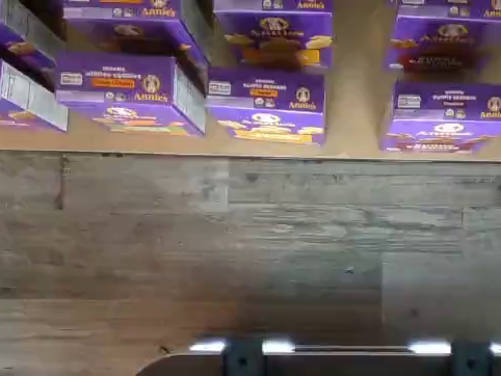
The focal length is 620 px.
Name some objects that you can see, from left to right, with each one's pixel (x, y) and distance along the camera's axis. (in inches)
- purple cracker box: [122, 92]; 28.9 in
- purple cracker box: [148, 27]; 30.0 in
- purple cracker box: [282, 33]; 31.2 in
- purple cracker box: [285, 107]; 28.8 in

